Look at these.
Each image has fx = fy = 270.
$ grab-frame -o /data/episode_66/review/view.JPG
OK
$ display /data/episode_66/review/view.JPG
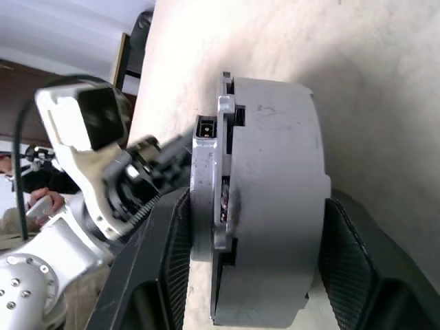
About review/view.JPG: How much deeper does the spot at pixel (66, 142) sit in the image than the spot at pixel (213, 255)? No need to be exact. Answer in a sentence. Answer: Relative to the spot at pixel (213, 255), the spot at pixel (66, 142) is further back by 0.10 meters.
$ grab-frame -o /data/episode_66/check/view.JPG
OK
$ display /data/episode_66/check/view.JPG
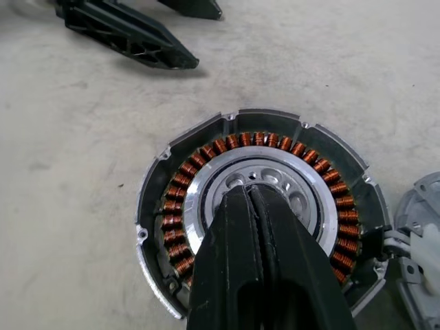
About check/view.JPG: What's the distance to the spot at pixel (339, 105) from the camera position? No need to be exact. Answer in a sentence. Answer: The z-distance from the camera to the spot at pixel (339, 105) is 0.16 meters.
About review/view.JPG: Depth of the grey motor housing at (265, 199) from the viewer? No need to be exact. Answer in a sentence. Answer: Looking through the camera, the grey motor housing at (265, 199) is about 0.07 meters away.
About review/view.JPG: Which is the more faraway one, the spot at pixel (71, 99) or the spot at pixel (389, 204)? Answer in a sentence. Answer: Looking at the spot at pixel (71, 99) and the spot at pixel (389, 204), the one further back is the spot at pixel (71, 99).
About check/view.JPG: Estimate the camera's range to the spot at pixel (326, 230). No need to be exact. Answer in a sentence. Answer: In camera coordinates, the spot at pixel (326, 230) has a depth of 0.10 meters.
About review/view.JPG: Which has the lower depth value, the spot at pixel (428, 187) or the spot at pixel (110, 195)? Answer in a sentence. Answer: Of the spot at pixel (110, 195) and the spot at pixel (428, 187), the one nearer the lens is the spot at pixel (428, 187).
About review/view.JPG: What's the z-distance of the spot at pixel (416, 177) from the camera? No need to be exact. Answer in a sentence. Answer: Looking through the camera, the spot at pixel (416, 177) is about 0.08 meters away.
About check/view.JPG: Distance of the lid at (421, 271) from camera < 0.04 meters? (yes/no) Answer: no
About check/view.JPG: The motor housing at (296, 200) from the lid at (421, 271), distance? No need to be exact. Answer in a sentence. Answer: Measured point to point, the motor housing at (296, 200) and the lid at (421, 271) are 0.05 meters apart.
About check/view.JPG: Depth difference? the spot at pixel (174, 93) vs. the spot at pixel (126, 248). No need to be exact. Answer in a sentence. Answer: How much farther the spot at pixel (174, 93) is than the spot at pixel (126, 248) from the camera: 0.05 meters.
